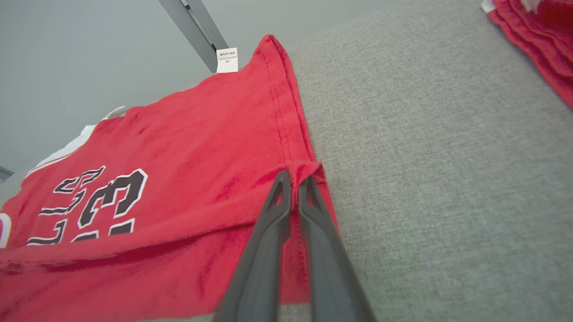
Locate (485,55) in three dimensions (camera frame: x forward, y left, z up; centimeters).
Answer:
(14.6, -13.6, 7.3)

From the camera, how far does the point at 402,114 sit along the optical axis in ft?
0.463

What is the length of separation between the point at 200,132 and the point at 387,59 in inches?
6.64

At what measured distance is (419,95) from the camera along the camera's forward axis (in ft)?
0.476

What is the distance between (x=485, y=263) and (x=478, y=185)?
0.118ft

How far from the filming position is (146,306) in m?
0.122

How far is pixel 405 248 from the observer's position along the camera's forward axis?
0.331 feet

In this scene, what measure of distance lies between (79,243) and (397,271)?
0.720ft

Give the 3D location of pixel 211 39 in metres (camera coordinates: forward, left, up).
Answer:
(0.523, 0.180, 0.292)

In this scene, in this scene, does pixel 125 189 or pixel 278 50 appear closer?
pixel 125 189

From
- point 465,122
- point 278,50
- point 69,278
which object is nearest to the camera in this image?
point 465,122

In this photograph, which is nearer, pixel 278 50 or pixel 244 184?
pixel 244 184

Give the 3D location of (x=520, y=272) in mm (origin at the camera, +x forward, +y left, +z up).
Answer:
(83, -92, -44)

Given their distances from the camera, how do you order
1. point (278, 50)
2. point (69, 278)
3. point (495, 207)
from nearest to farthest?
point (495, 207), point (69, 278), point (278, 50)

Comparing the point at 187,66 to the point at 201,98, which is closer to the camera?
the point at 201,98

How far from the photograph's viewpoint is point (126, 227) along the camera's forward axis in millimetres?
162

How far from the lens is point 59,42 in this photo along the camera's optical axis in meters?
0.483

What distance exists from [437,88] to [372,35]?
0.099m

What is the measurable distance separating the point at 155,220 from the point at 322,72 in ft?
0.587

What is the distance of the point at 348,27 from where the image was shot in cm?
24.4

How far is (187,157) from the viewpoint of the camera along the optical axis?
0.584ft

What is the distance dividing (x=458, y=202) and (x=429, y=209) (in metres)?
0.013

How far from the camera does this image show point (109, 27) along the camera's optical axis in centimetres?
47.5
